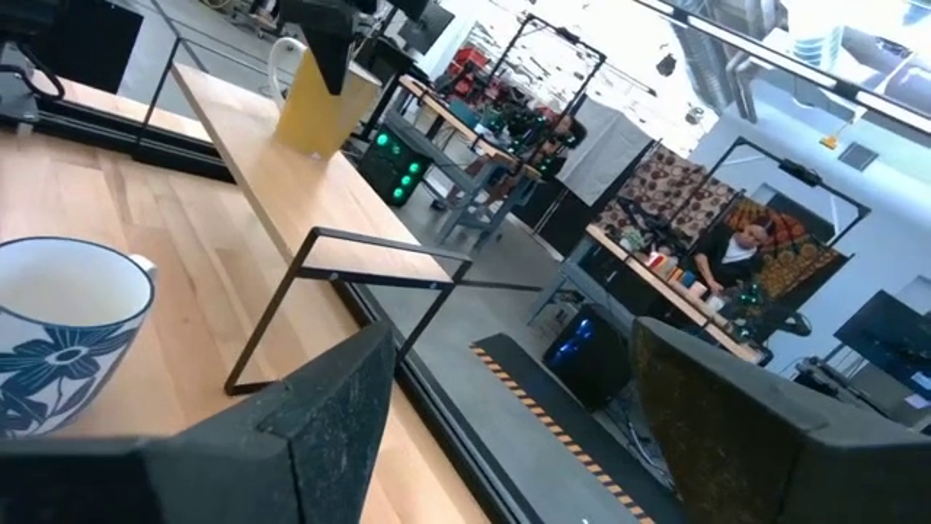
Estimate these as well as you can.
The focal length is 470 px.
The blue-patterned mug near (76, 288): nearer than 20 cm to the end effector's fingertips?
No.

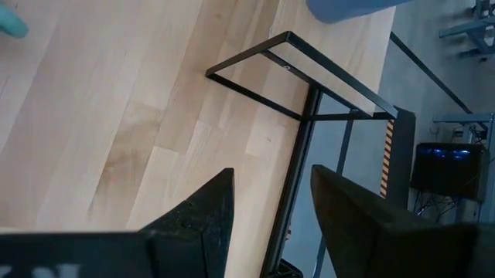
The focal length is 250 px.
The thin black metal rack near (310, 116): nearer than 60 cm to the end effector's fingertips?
Yes.

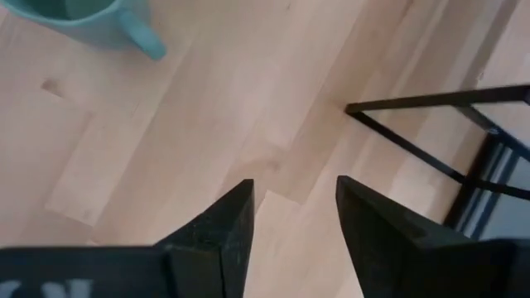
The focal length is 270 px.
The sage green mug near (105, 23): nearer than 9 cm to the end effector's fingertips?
No.

